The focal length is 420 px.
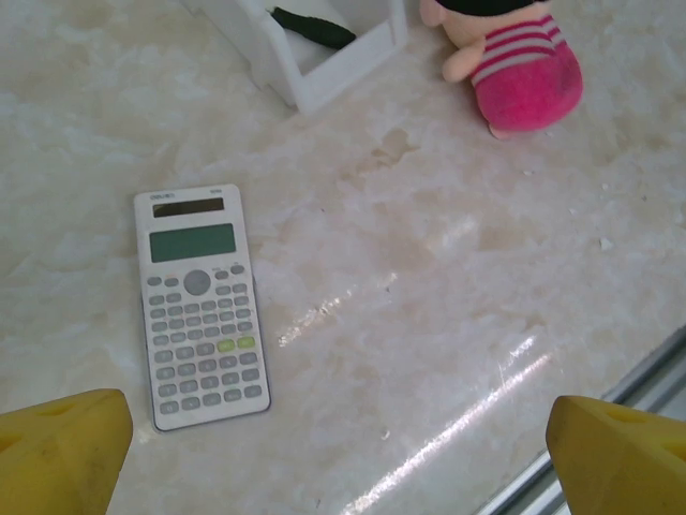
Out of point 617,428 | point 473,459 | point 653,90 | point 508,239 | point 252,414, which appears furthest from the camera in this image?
point 653,90

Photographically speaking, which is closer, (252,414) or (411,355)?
(252,414)

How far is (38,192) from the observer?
0.310 metres

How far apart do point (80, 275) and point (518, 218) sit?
35.8 cm

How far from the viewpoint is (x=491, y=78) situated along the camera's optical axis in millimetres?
348

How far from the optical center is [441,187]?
369 millimetres

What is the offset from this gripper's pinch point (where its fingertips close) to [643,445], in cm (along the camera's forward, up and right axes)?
(-2.6, 0.4, 4.9)

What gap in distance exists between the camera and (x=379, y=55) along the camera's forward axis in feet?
1.129

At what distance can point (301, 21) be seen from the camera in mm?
362

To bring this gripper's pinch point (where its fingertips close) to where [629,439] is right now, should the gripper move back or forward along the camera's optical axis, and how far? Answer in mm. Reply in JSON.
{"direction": "back", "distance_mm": 24}

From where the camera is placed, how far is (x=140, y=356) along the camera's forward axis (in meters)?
0.299

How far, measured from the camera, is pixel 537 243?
0.374 m

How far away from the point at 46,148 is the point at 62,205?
48 mm

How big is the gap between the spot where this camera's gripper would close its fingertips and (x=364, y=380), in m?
0.237

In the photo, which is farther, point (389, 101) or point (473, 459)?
point (389, 101)

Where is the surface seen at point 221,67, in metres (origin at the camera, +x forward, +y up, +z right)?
(0.356, 0.164, -0.097)

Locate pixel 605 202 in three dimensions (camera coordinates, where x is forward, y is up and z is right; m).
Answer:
(0.396, 0.056, 0.255)

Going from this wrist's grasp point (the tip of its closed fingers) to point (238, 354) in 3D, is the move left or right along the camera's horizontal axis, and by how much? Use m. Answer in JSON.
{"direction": "left", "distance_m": 0.069}

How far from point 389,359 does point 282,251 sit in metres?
0.119

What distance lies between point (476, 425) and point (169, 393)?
231mm

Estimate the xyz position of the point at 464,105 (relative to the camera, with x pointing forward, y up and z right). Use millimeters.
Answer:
(390, 144, 120)

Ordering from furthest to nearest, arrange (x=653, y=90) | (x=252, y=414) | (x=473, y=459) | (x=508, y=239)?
(x=653, y=90) > (x=508, y=239) > (x=473, y=459) > (x=252, y=414)

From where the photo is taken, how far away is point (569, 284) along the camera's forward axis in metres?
0.371

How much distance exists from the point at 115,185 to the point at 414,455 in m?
0.307

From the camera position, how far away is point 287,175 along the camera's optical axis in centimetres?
34.6

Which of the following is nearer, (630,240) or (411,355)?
(411,355)

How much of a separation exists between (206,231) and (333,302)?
0.362ft
